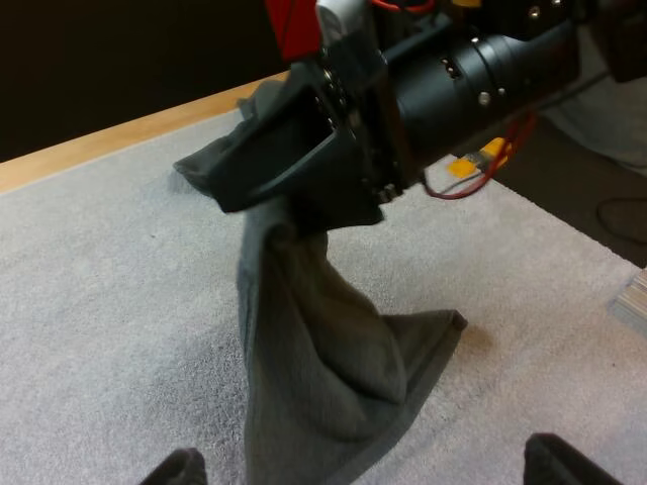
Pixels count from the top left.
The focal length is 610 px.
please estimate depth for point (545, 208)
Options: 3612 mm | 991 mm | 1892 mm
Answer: 991 mm
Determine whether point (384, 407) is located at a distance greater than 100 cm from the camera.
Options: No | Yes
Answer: No
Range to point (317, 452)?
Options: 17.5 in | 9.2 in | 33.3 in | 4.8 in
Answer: 17.5 in
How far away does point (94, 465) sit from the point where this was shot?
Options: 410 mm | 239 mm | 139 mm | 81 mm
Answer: 410 mm
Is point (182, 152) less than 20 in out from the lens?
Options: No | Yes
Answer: No
